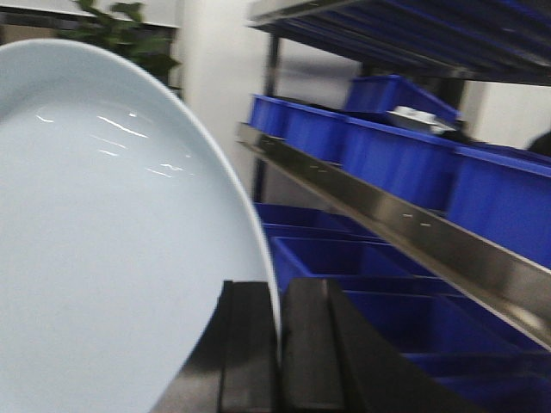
Is the distance from the camera to the point at [89, 129] greater than the distance to the point at [308, 243]? Answer yes or no.
no
Is the distance from the camera to the point at [309, 168] greater than the distance to the point at [52, 131]? Answer yes or no.
yes
Is the distance from the camera to the point at [256, 254] greater than the distance to the point at [363, 254]? Answer yes or no.
no
Is the point at [460, 254] in excess of 130 centimeters from the lens? Answer yes or no.
no
What's the spatial distance between the point at [308, 243] and the point at [89, 129]?
191.8 centimeters
